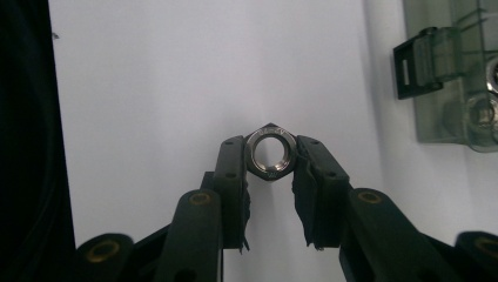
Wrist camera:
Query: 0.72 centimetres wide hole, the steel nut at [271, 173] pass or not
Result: no
